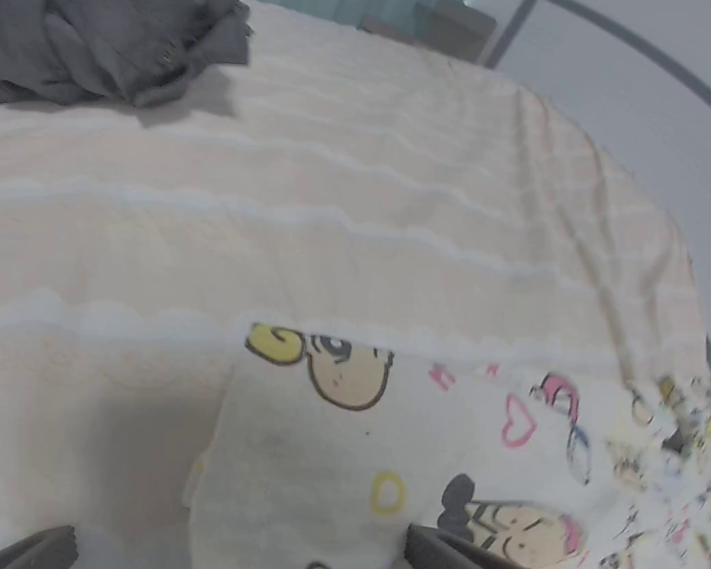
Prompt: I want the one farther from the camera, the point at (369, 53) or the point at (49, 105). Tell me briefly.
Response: The point at (369, 53) is further.

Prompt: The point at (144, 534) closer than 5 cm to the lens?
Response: no

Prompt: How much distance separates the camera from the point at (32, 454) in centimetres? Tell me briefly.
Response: It's 6.3 cm away.

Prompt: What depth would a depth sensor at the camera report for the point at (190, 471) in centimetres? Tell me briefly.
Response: Close to 8.5 cm.

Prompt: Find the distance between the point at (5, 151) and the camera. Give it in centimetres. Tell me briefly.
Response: Roughly 13.3 cm.

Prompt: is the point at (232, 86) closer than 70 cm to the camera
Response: yes

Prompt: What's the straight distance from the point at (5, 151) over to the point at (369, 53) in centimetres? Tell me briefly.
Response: Approximately 76.6 cm.

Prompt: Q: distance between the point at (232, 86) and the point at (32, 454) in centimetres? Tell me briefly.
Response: ~32.4 cm

